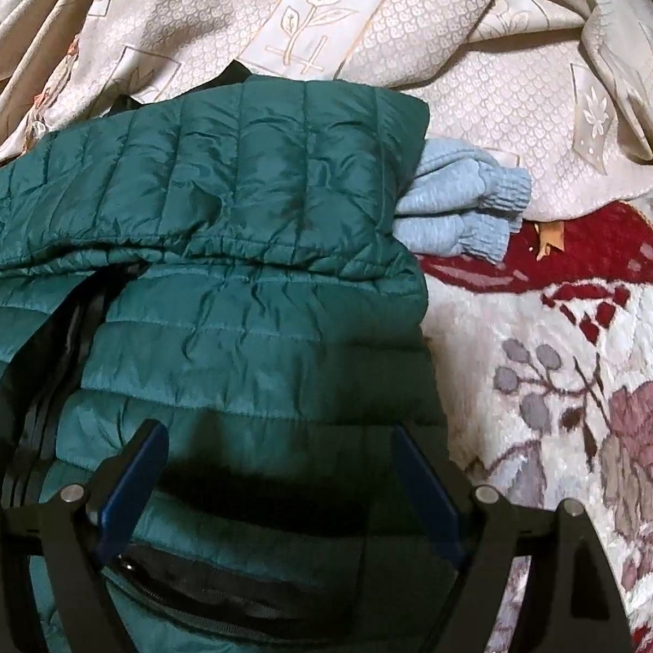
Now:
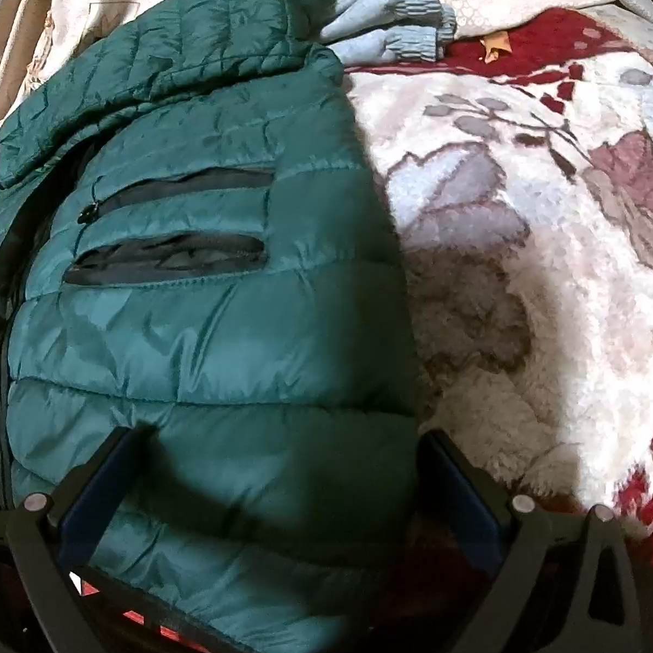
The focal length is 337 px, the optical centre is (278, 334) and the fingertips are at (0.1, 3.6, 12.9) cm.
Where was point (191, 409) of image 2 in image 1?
out of view
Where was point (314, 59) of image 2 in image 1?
[399, 273]
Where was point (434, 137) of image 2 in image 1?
[501, 435]
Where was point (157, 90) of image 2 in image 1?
[198, 250]
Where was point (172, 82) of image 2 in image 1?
[221, 248]
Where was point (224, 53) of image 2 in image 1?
[300, 238]
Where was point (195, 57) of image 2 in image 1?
[260, 225]
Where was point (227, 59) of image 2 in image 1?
[303, 249]
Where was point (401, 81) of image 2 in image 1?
[471, 309]
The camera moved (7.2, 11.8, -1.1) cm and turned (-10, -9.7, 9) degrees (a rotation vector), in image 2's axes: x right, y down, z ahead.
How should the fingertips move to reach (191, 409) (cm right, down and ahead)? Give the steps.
Same point in image 1: out of view, so can't triangulate
Estimated depth ≈ 9.9 cm
Right of the camera = (x - centre x) * depth / focal length = (191 - 278) * 9.9 / 337 = -2.6 cm
Down from the camera = (y - centre y) * depth / focal length = (409 - 334) * 9.9 / 337 = 2.2 cm
Offset = (right, down, depth) - fingertips = (-2.6, 2.2, 9.9) - (0.1, 3.6, 12.9) = (-2.7, -1.4, -3.0) cm
Between the fingers? no
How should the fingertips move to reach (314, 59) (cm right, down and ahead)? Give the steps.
Same point in image 1: (399, 273)
Lens distortion: significant, but it mostly cancels in the depth
With the camera's turn undone = (399, 273) rotated by (10, 9.7, -9) degrees = (459, 176)
Shift in x = 459 - 314 = 145 px
Pixels from centre = 459 - 278 = 181 px
Depth = (focal length * move right - pixels from centre * move ahead) / shift = (337 * 7.2 - 181 * (-1.1)) / 145 = (2426.4 - (-199.1)) / 145 = 2625.5 / 145 = 18.1 cm
Right of the camera ≈ 2.6 cm
Down from the camera ≈ -19.8 cm
Offset = (right, down, depth) - fingertips = (2.6, -19.8, 18.1) - (0.1, 3.6, 12.9) = (2.5, -23.4, 5.2) cm
Between the fingers? no
